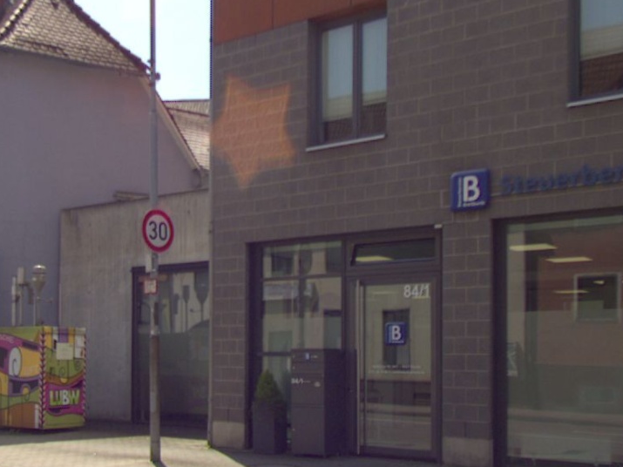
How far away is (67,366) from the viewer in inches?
600

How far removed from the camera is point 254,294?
1289 cm

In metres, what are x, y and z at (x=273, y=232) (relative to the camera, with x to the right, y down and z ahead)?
(-0.58, -0.02, 12.59)

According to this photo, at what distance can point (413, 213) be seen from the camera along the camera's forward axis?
11.6m

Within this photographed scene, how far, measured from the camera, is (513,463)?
10764 mm

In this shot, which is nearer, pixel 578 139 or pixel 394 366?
pixel 578 139

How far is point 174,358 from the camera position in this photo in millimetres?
18606

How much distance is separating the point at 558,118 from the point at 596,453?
377 centimetres

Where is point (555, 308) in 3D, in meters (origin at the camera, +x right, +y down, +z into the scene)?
(2.80, 0.88, 10.77)

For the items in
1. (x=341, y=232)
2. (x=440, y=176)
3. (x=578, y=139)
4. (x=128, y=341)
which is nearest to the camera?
(x=578, y=139)

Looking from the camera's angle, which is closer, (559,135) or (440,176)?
(559,135)

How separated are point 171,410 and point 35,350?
4843 mm

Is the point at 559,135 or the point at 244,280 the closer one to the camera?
the point at 559,135

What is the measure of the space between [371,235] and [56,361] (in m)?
6.46

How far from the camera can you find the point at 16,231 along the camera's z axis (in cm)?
1797

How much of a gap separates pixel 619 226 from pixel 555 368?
2.20 metres

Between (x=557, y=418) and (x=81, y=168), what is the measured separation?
12.2m

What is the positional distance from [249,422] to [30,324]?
5.00 metres

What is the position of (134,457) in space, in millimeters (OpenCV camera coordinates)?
(-2364, 2924, 11310)

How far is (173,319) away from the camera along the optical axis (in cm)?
1688

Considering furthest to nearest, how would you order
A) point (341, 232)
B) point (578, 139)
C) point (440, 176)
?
point (341, 232) > point (440, 176) > point (578, 139)

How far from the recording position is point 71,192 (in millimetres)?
18934

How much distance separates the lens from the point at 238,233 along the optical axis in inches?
509
